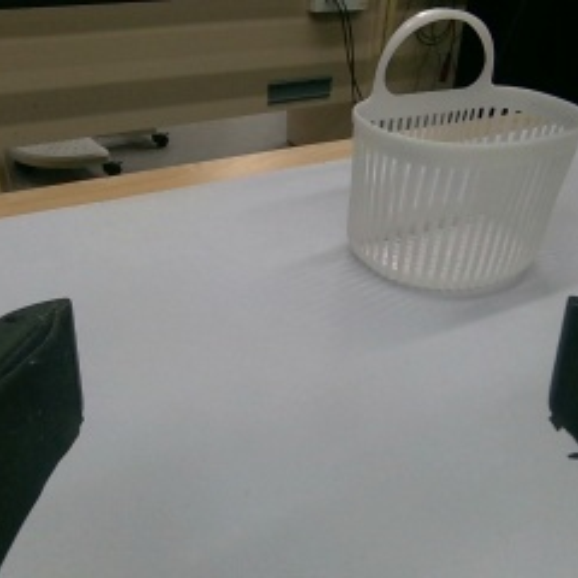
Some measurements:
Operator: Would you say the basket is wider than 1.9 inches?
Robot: Yes
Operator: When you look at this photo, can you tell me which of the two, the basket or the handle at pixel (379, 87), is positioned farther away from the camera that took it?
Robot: The handle
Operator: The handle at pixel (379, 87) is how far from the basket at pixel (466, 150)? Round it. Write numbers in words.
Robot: Three inches
